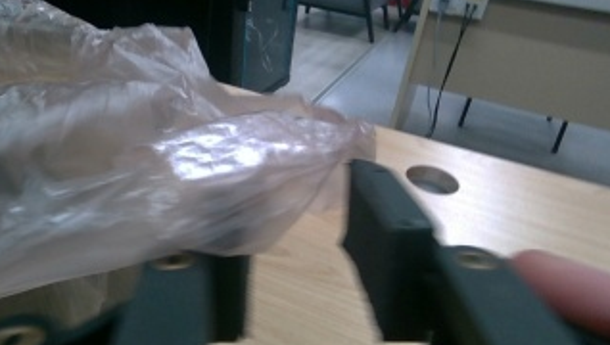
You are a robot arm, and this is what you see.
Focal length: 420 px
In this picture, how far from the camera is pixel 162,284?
6.2 cm

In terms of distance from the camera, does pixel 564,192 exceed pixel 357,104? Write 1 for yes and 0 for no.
0

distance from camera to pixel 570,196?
42.4 cm

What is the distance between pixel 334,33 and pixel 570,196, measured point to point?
308.7 cm

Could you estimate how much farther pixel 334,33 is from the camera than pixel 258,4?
172.2 cm

